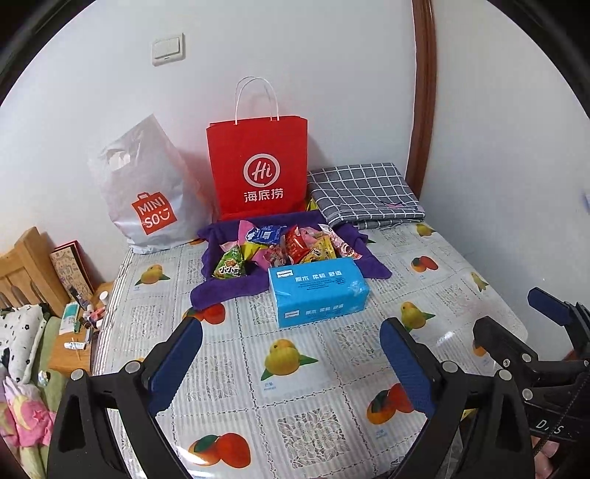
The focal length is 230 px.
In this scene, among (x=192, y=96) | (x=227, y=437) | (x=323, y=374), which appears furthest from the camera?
(x=192, y=96)

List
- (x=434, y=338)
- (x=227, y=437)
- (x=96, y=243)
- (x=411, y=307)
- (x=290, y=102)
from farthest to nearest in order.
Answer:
(x=96, y=243), (x=290, y=102), (x=411, y=307), (x=434, y=338), (x=227, y=437)

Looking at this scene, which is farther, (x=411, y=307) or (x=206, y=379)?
(x=411, y=307)

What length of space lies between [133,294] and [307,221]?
1.505 ft

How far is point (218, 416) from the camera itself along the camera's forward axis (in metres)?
0.24

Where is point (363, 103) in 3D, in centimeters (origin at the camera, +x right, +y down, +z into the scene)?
(22.5, -47.6, 56.4)

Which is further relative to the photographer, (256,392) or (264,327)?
(264,327)

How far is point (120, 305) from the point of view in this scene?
37.3 centimetres

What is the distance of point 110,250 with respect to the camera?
60.8 centimetres

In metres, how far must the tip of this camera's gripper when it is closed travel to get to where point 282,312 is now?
0.21

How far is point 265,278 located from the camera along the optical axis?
16.04 inches

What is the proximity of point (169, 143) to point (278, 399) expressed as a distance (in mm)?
527

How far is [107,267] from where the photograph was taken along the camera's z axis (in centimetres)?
63.9

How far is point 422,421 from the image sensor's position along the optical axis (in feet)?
0.71

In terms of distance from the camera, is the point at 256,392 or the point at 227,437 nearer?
the point at 227,437

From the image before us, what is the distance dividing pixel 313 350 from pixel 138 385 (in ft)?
0.99

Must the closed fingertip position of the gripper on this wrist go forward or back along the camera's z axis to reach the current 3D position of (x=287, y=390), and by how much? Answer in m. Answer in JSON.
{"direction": "forward", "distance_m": 0.145}

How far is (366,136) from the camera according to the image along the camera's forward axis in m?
0.64

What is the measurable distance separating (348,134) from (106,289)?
1.01m

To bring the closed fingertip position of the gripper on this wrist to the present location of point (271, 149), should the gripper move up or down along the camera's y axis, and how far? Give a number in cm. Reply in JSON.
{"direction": "up", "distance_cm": 27.5}

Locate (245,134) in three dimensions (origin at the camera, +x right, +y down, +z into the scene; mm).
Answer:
(-98, -262, 432)

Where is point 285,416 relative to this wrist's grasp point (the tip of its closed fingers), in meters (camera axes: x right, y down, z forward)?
(-0.006, 0.178, 0.114)

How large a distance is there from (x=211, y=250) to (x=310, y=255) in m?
0.21

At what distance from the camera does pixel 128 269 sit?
18.03 inches

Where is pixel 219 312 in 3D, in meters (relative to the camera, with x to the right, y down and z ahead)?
(-0.128, 0.101, 0.383)

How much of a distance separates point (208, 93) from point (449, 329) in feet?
2.51

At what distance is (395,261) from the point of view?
1.595ft
